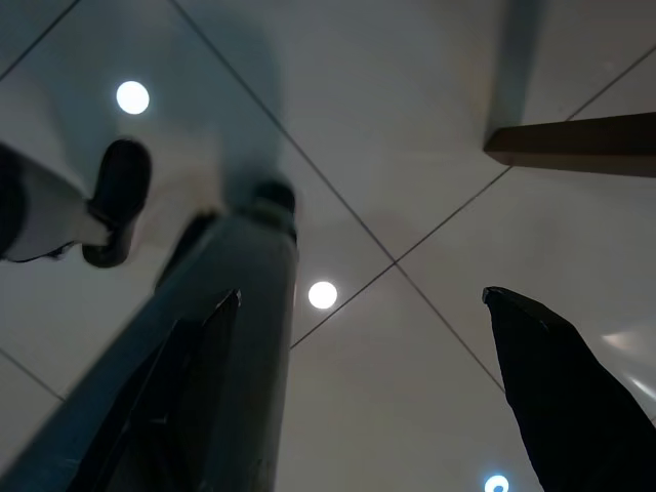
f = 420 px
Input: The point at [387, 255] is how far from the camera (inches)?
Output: 26.9 inches
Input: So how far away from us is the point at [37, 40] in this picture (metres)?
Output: 0.599 metres
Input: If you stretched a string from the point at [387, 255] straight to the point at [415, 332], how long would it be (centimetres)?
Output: 14.7 centimetres
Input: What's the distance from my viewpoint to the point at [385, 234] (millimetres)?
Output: 676 millimetres
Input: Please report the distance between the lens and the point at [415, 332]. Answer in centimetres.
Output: 71.7 centimetres
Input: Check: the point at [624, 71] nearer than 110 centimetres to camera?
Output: yep
